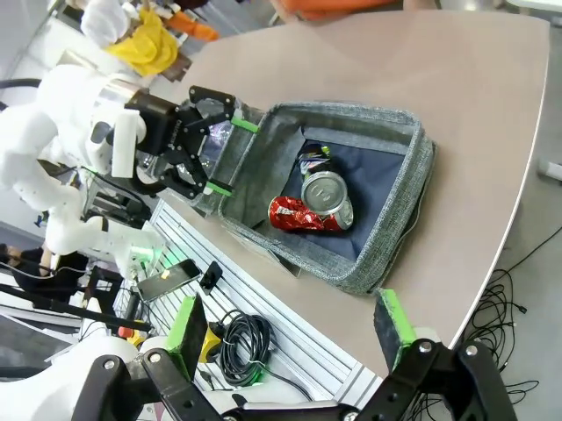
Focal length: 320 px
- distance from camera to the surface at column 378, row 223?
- 332 millimeters
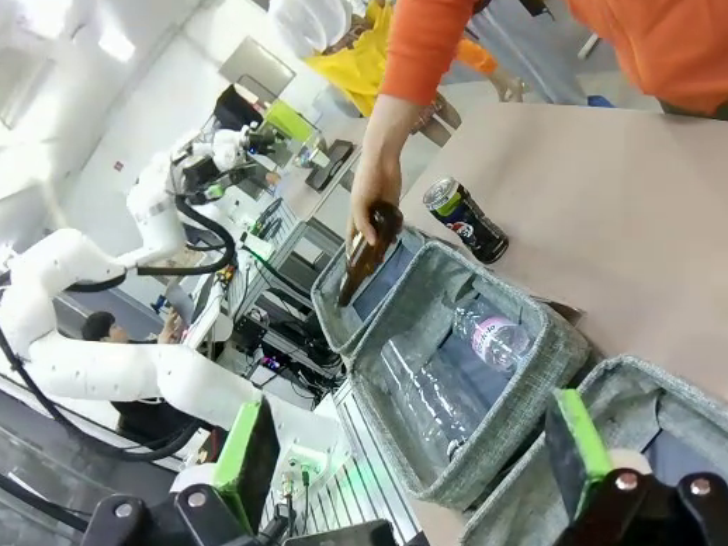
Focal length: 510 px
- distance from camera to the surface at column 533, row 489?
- 397 millimeters
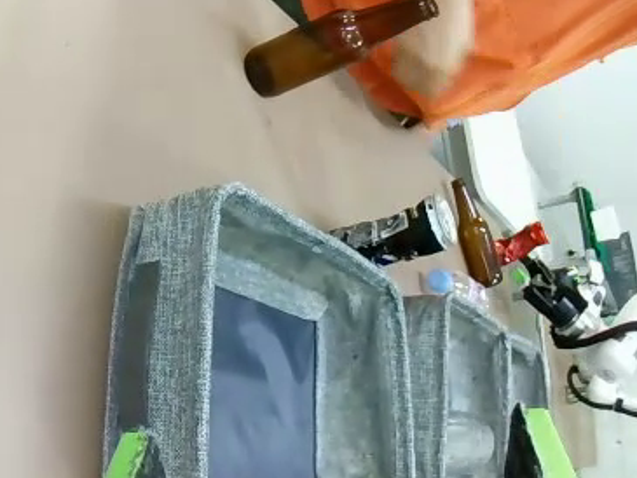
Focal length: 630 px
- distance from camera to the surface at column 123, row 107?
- 455 millimeters
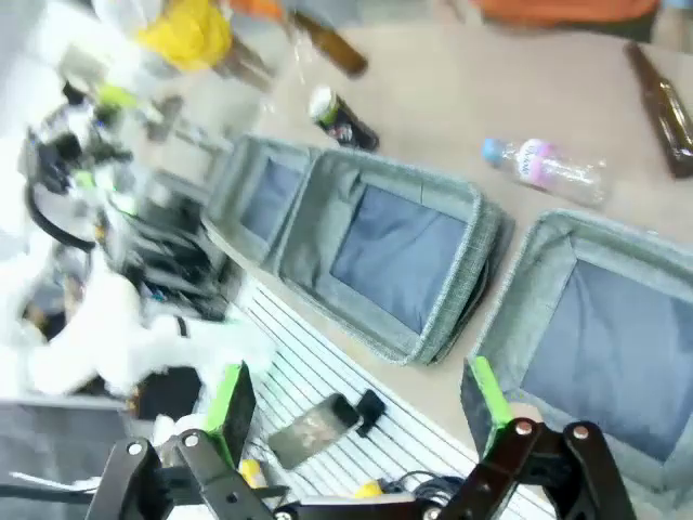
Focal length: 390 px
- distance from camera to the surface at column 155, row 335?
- 788 millimeters
